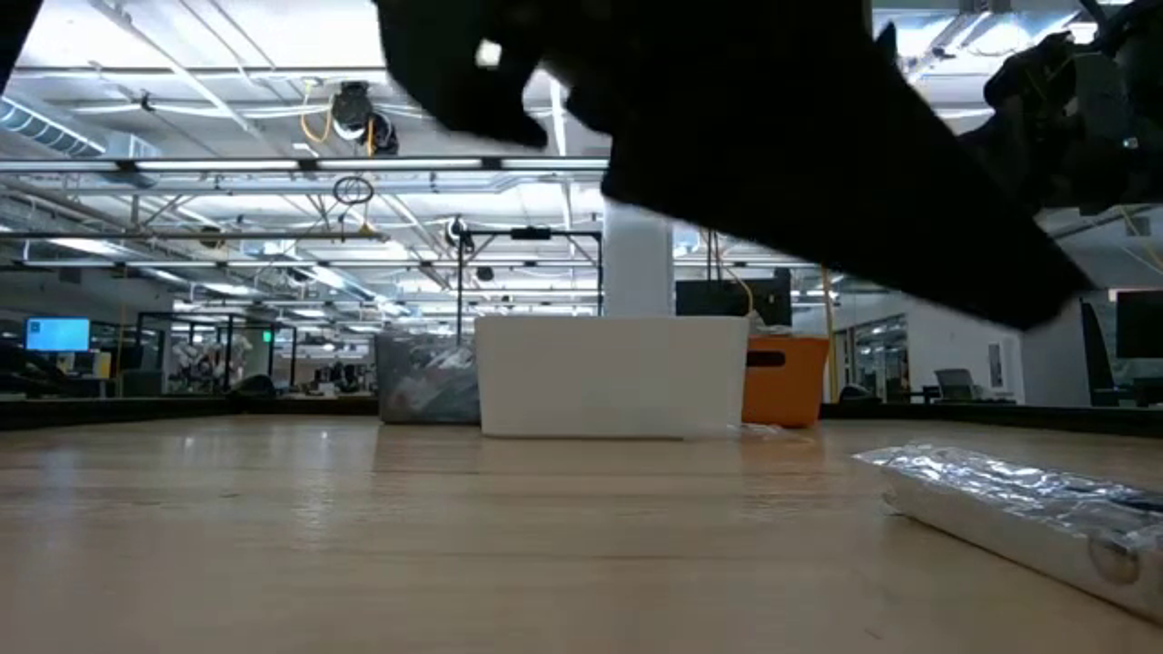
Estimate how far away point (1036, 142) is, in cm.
35.8
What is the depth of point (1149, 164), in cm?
36.6
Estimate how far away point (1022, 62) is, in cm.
39.7
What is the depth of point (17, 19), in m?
0.34
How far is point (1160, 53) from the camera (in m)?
0.38
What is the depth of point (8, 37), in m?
0.34
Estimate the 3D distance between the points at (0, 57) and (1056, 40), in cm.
64.2
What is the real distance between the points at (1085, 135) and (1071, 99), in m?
0.02
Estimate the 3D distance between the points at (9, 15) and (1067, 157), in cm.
60.2
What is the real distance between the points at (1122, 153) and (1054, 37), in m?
0.09
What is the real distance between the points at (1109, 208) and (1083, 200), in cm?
2.4
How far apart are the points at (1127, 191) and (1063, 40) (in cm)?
10.5
